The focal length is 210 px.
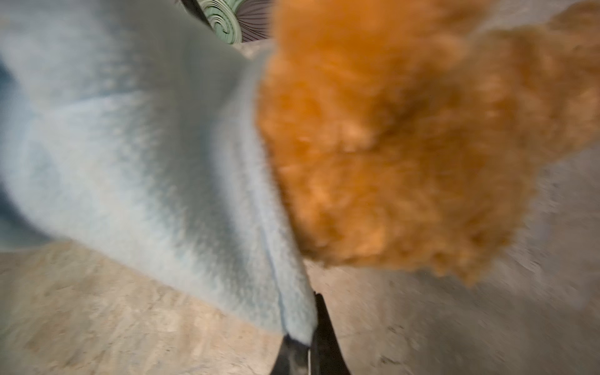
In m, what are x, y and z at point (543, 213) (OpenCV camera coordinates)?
(0.170, 0.020, 0.152)

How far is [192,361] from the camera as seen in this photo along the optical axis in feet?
0.58

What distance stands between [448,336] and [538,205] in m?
0.11

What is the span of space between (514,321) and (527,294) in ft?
0.06

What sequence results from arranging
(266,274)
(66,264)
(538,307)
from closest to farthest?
(266,274)
(538,307)
(66,264)

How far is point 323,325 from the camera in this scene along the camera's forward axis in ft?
0.23

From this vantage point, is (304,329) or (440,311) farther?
(440,311)

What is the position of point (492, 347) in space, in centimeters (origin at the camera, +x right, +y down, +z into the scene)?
(10.9, 9.1, 12.4)

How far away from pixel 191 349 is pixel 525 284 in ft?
0.84

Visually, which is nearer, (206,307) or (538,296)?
(538,296)

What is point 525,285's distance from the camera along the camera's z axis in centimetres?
13.5

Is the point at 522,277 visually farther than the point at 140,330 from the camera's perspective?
No

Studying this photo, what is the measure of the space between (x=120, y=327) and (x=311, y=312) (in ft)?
0.87

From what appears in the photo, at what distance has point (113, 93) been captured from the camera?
47 millimetres

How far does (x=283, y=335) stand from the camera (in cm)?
6.9

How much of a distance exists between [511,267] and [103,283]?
414 mm

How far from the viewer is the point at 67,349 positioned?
0.738 feet

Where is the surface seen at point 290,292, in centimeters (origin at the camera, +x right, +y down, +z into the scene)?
(-0.6, 3.3, 6.8)

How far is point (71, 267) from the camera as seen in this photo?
0.30 meters

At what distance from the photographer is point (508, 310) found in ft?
0.43

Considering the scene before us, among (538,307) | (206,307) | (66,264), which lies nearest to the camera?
(538,307)

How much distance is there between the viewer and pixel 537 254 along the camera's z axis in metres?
0.14
